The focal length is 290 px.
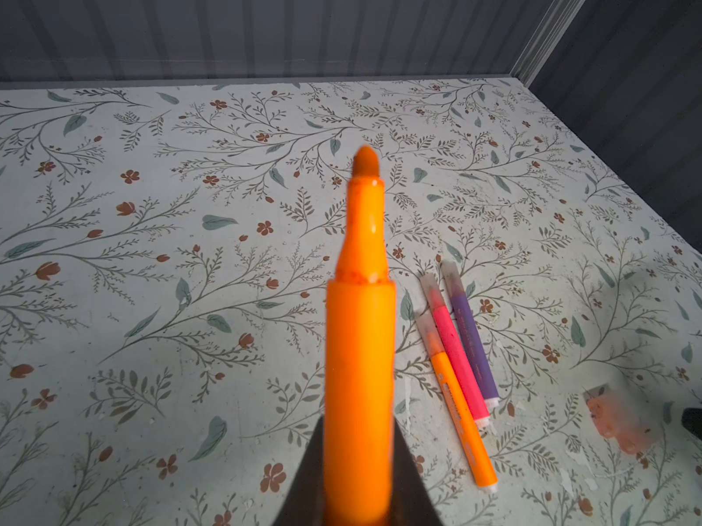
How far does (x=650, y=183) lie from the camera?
521 millimetres

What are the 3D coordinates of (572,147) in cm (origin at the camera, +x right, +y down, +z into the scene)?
(39.6, -19.4, 52.3)

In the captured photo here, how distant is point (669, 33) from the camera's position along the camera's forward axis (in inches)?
18.15

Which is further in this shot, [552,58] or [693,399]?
[552,58]

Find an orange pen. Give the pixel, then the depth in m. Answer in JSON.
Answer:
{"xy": [361, 319], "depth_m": 0.057}

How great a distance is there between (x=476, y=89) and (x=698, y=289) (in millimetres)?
444

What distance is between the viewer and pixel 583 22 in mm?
557

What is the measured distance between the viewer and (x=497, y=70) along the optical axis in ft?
2.132

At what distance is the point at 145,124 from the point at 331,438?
405 millimetres

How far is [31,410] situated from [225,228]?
0.581 ft

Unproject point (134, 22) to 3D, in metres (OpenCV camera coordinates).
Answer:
(-0.259, -0.270, 0.359)

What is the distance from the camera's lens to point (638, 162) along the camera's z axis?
1.736 feet

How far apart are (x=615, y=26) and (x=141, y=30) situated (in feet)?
2.470

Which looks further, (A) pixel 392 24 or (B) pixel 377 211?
(A) pixel 392 24

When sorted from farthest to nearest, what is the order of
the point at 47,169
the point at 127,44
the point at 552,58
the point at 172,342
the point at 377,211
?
the point at 552,58 > the point at 127,44 > the point at 47,169 > the point at 172,342 > the point at 377,211

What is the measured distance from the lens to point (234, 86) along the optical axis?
408 mm

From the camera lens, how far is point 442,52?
559 millimetres

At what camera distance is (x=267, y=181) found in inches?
13.18
